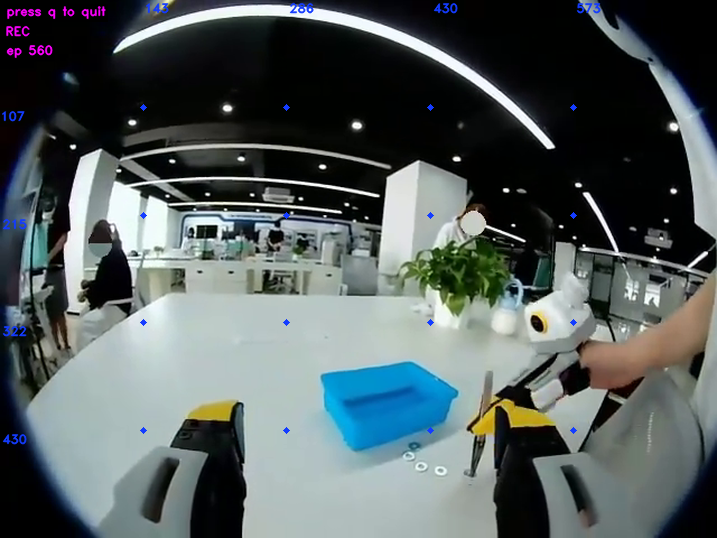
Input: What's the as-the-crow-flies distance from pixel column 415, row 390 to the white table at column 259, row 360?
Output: roughly 0.32 m
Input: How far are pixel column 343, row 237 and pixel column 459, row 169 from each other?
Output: roughly 2.90 m
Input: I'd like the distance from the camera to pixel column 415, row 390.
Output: roughly 0.38 m
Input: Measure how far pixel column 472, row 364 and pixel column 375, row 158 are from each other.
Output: roughly 3.88 m
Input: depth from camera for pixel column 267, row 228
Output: roughly 4.98 m
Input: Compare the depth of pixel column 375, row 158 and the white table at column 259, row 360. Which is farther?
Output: pixel column 375, row 158
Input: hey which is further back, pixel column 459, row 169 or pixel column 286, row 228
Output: pixel column 286, row 228
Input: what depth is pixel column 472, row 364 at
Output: roughly 0.52 m
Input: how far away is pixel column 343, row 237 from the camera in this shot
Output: roughly 5.18 m
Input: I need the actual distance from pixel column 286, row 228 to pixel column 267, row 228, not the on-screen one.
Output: roughly 0.51 m
